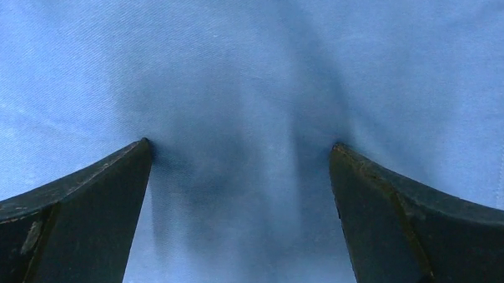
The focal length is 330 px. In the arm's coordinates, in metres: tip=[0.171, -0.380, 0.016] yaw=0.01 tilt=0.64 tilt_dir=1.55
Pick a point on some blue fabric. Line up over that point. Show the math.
Blue fabric: at (247, 39)
Spot straight below the gripper: (238, 151)
Offset right in the image ~ 0.003 m
Offset up in the image ~ 0.050 m
Image right, in the arm's axes = (cos(yaw), sin(yaw)) = (cos(0.01), sin(0.01)) = (1.000, 0.010)
Image up, in the arm's axes = (-sin(yaw), cos(yaw)) = (-0.010, 1.000)
Move = offset right * image right + offset up * image up = 0.003 * (1.000, 0.010) + 0.050 * (-0.010, 1.000) = (0.003, 0.050) m
New position = tip + move = (0.171, -0.380) + (0.003, 0.050) = (0.174, -0.330) m
Length of the move = sqrt(0.003**2 + 0.050**2) = 0.050 m
Lined up before the move (within 0.02 m)? 0.050 >= 0.02, so no
